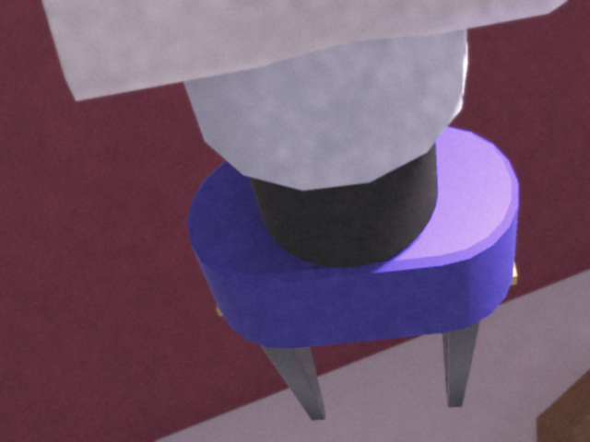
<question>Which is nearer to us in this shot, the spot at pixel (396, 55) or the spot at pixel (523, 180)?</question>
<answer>spot at pixel (396, 55)</answer>
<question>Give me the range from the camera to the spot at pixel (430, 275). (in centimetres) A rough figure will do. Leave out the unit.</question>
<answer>26</answer>
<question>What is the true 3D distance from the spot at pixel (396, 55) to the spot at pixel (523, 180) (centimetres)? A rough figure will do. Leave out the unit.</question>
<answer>269</answer>
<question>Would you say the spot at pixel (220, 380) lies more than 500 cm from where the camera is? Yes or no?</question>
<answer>no</answer>
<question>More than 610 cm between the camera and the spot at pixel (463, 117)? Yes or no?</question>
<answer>no</answer>
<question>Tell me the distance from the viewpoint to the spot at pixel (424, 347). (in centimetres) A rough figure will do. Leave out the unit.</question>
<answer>273</answer>
